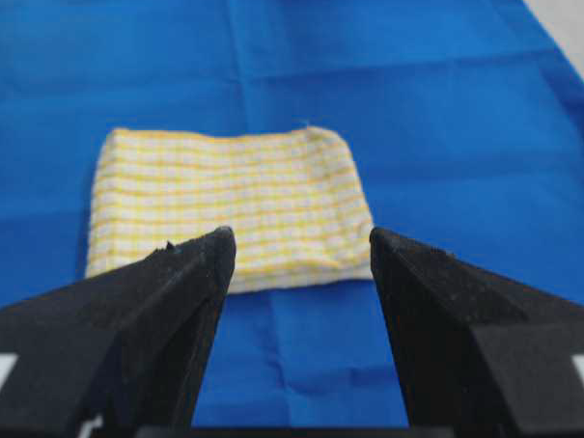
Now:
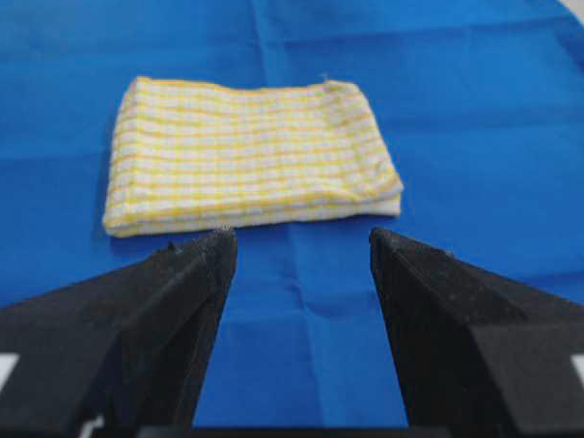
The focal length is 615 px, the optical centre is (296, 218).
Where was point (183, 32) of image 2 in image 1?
[163, 67]
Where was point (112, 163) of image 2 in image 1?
[91, 227]
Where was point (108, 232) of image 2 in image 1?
hidden
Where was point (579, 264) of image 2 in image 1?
hidden
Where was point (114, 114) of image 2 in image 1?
[93, 168]
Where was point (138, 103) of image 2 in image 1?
[117, 159]
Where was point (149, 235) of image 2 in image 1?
hidden
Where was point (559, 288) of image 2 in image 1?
hidden
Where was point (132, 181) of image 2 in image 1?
[112, 250]
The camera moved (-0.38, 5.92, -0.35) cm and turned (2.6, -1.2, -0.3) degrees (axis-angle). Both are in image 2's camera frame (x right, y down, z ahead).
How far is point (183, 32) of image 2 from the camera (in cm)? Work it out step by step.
In image 1: (163, 67)
Lens distortion: small
Corrected for the turn = (163, 67) rotated by (-2.6, 1.2, 0.3) degrees = (178, 96)
Parallax in y = 96 - 32 = 64 px
Pixels from centre = 96 - 218 = -122 px
Depth = (focal length * move down - pixels from centre * move ahead) / parallax = (615 * 5.92 - (-122) * (-0.35)) / 64 = (3640.8 - 42.7) / 64 = 3598.1 / 64 = 56.2 cm
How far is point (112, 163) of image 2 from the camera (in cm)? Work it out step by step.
In image 1: (91, 227)
Lens distortion: small
Corrected for the turn = (91, 227) rotated by (-2.6, 1.2, 0.3) degrees = (105, 254)
Parallax in y = 254 - 163 = 91 px
Pixels from centre = 254 - 218 = 36 px
Depth = (focal length * move down - pixels from centre * move ahead) / parallax = (615 * 5.92 - 36 * (-0.35)) / 91 = (3640.8 - (-12.6)) / 91 = 3653.4 / 91 = 40.1 cm
